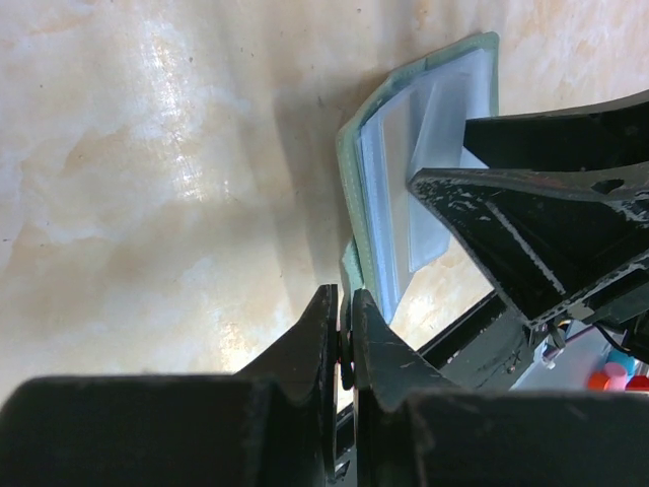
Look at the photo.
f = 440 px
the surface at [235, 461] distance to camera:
30mm
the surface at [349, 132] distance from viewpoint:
175mm
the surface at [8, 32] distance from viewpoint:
110mm
